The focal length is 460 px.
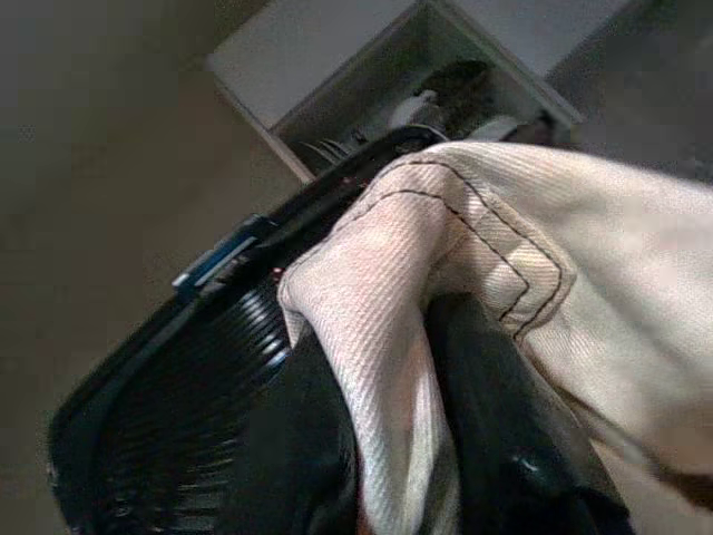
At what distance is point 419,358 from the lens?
0.216 feet

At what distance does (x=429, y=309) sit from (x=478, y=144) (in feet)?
0.109

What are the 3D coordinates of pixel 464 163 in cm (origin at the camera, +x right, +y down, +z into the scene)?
(2.0, -2.0, 8.6)

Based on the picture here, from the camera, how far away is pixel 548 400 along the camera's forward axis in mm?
61

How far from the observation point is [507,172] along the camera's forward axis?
8.5 cm

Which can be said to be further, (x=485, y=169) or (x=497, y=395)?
(x=485, y=169)

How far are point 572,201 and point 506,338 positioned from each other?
0.032m

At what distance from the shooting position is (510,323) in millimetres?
96

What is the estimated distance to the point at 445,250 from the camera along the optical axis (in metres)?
0.087

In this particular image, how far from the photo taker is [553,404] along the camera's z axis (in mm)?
61

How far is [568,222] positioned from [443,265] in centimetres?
2.6

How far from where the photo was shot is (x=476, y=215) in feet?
0.292

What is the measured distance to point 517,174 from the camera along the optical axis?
85 millimetres

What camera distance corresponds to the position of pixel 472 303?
7.7 centimetres

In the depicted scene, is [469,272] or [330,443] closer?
[330,443]

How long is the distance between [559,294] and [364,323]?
0.052 metres

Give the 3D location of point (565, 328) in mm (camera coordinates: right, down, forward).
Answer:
(44, 13, 97)

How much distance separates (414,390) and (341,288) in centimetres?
1.8

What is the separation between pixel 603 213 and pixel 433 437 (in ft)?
0.175

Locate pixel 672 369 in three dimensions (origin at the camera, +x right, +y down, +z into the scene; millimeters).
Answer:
(61, 19, 88)
